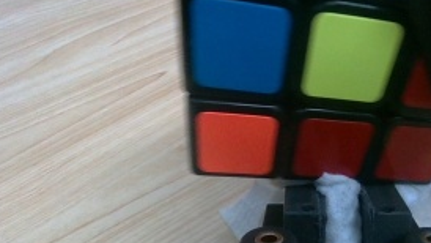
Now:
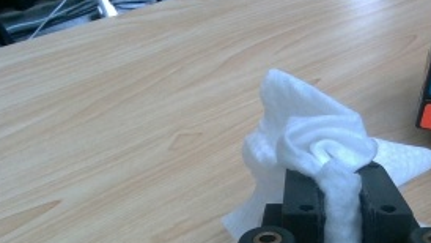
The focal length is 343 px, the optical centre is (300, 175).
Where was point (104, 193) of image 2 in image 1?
out of view
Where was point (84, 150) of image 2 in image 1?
out of view
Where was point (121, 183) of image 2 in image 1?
out of view
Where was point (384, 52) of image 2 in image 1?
hidden
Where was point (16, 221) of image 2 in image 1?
out of view
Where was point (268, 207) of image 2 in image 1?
on the gripper
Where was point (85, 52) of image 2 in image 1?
out of view
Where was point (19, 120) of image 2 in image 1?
out of view
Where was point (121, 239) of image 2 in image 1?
out of view
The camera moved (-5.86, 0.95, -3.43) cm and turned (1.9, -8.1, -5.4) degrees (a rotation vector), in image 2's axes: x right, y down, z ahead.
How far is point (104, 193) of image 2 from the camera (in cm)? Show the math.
Same point in image 1: out of view, so can't triangulate
Depth by eye: about 18.6 cm
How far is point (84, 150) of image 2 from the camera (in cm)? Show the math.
Same point in image 1: out of view, so can't triangulate
Depth by eye: about 20.7 cm
